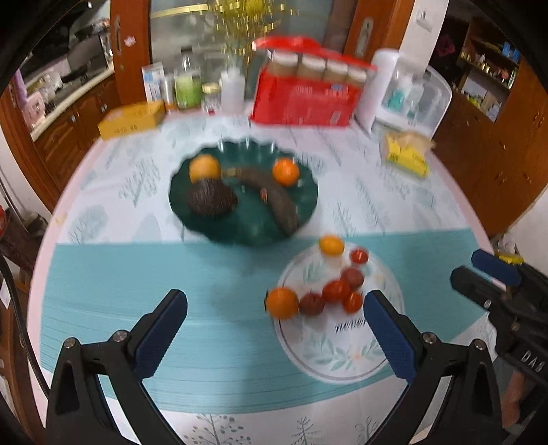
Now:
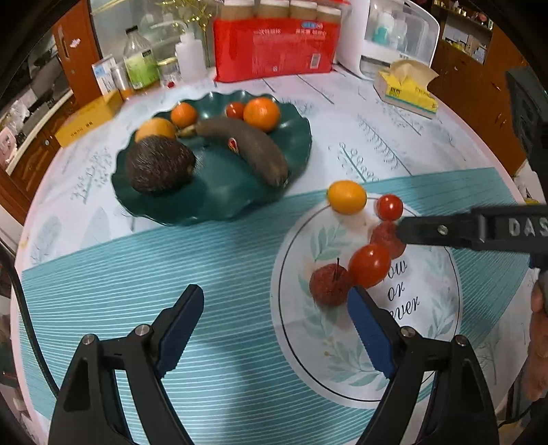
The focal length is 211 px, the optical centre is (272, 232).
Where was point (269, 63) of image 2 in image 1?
[297, 114]
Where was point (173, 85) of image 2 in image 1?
[213, 112]
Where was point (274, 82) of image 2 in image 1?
[298, 134]
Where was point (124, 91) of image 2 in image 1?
[168, 105]
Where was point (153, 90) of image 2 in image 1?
[195, 111]
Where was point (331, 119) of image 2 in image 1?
[335, 179]
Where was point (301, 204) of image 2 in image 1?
[301, 244]
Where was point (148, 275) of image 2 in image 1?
[193, 273]
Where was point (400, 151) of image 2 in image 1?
[382, 212]
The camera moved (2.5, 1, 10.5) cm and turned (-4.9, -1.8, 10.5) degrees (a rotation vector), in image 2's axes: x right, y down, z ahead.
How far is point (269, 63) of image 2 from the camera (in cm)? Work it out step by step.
Same point in image 1: (297, 114)
Lens distortion: too large to triangulate
Depth ≈ 32.4 cm
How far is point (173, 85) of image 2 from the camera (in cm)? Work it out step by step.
Same point in image 1: (213, 112)
Lens distortion: too large to triangulate
Depth ≈ 36.0 cm
